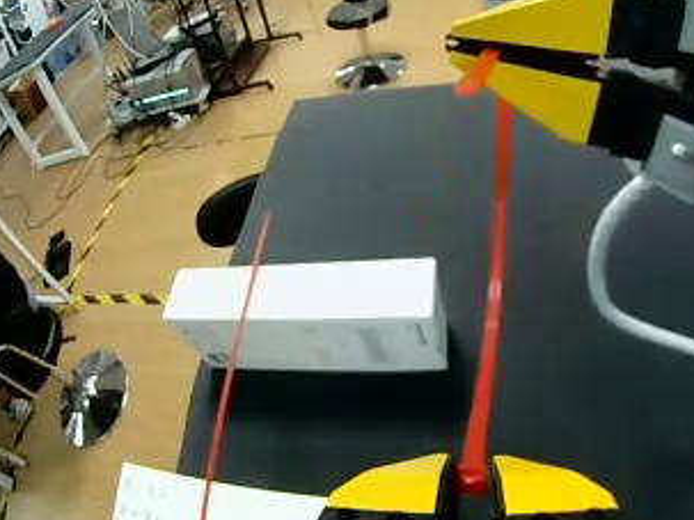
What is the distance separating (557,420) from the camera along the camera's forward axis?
0.41 metres

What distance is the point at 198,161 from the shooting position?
90.72 inches

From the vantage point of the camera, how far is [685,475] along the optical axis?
13.17 inches

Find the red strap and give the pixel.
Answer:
(495,282)

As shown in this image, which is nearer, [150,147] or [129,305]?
[129,305]

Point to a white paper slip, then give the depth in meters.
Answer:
(207,511), 0.340 meters

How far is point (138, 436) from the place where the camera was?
145.2cm

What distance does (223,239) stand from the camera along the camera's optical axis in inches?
40.24

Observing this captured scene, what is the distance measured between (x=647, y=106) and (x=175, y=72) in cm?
267.2

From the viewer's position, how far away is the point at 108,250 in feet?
6.79

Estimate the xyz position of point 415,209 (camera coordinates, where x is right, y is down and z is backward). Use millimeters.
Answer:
(89, -66, -632)

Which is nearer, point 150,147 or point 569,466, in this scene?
point 569,466

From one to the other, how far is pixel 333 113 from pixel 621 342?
1.980 feet

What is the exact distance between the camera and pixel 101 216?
2.27m

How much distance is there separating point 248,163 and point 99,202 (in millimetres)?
913

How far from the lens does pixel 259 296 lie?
45.9 centimetres

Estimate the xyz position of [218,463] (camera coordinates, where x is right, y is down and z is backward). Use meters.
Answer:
(-0.149, 0.214, -0.482)

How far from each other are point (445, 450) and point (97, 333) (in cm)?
176.0

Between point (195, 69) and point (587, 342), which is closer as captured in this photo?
point (587, 342)
